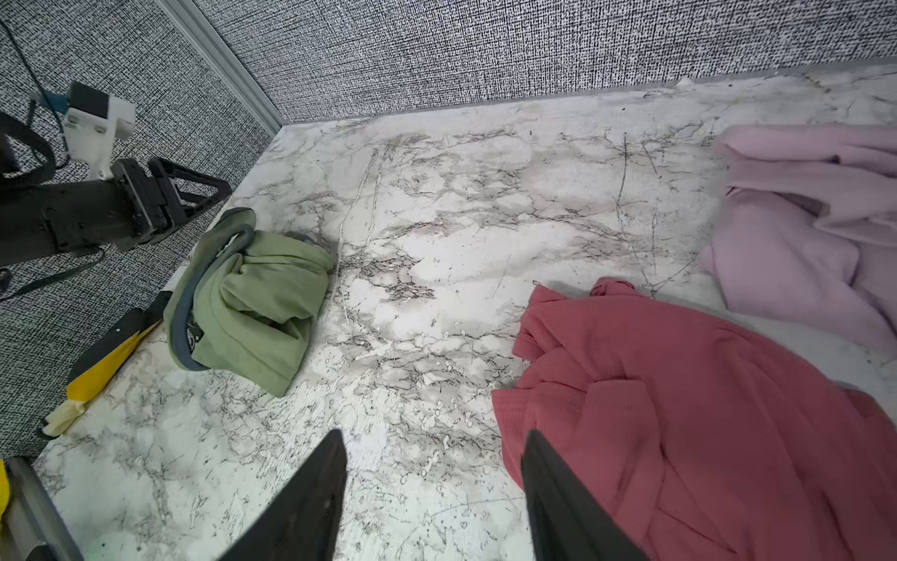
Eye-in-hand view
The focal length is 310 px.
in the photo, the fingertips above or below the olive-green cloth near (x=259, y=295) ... below
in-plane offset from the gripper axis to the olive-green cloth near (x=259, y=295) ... 19 centimetres to the left and 9 centimetres down
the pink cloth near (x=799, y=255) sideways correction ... 25 centimetres to the right
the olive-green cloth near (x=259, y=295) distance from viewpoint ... 35 centimetres
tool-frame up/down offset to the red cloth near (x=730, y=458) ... 9 centimetres down
